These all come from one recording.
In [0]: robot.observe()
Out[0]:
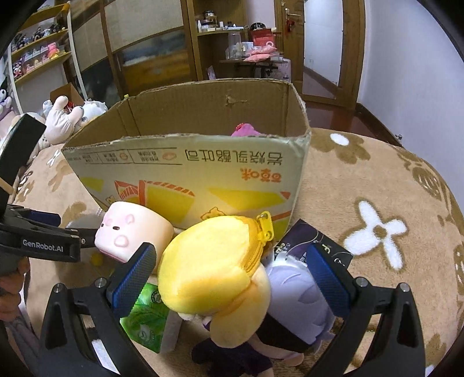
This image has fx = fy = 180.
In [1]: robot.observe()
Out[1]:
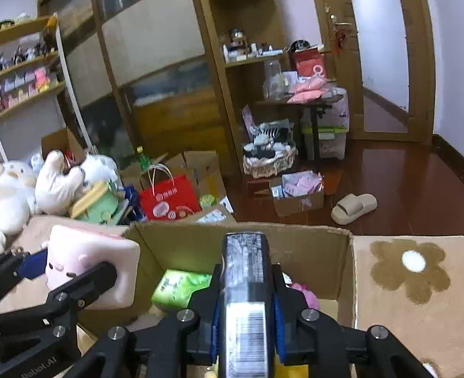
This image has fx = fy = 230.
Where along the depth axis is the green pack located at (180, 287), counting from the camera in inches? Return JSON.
{"estimate_in": 9.9}

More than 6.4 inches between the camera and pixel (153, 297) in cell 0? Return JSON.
{"estimate": false}

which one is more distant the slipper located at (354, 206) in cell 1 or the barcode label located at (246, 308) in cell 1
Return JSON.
{"estimate": "slipper"}

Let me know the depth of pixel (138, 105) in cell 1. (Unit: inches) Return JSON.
{"estimate_in": 54.2}

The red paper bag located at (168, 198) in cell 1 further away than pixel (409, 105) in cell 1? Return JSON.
{"estimate": false}

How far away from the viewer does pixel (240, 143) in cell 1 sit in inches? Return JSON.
{"estimate_in": 49.8}

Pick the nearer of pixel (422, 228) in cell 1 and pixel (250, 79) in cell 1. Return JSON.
{"estimate": "pixel (422, 228) in cell 1"}

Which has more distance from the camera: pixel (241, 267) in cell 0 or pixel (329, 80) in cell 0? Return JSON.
{"estimate": "pixel (329, 80) in cell 0"}

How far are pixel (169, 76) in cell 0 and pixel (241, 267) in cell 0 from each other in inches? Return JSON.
{"estimate_in": 57.0}

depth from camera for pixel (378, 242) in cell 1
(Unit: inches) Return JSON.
{"estimate_in": 10.4}

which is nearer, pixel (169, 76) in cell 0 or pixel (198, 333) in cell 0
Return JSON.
{"estimate": "pixel (198, 333) in cell 0"}

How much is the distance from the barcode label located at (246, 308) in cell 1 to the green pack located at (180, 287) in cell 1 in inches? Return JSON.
{"estimate_in": 7.8}

